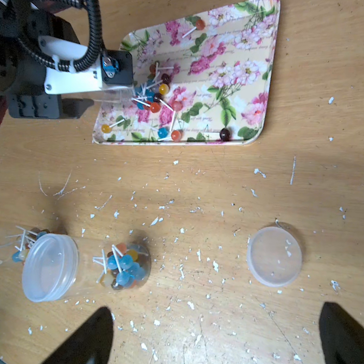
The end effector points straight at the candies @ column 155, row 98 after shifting 0.093m left and 0.034m up.
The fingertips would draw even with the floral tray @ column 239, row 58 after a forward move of 0.309m.
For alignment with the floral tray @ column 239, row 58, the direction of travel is right.
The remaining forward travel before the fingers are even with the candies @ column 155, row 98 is 0.328m.
